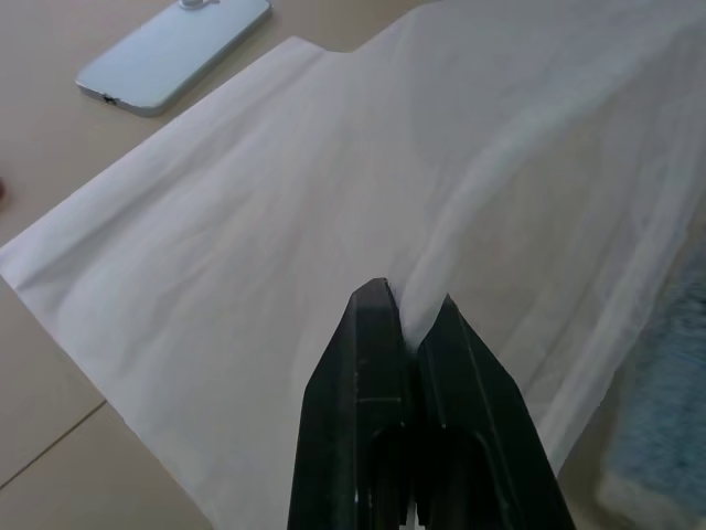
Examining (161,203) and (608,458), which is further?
(161,203)

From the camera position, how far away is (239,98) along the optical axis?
26.8cm

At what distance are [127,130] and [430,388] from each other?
0.285m

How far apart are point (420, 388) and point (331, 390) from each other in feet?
0.043

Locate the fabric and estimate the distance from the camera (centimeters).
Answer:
(332, 188), 22.5 centimeters

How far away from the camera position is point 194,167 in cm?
23.6

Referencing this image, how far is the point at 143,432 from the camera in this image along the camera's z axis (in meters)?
0.163

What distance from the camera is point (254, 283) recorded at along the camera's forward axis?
0.193 metres

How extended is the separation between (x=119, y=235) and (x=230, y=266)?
0.206 ft

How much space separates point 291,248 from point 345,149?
0.232 ft

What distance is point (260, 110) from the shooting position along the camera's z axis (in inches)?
10.29

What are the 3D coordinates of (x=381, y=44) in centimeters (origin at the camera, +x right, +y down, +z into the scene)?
(1.9, -15.4, 30.0)

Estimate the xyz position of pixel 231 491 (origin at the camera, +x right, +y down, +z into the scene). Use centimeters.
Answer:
(-4.2, 7.6, 14.4)

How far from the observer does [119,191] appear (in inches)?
9.04

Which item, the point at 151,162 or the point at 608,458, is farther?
the point at 151,162

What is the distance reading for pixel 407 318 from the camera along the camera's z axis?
2.79 inches

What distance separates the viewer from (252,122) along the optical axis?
0.839 ft

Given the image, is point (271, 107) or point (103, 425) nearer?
point (103, 425)
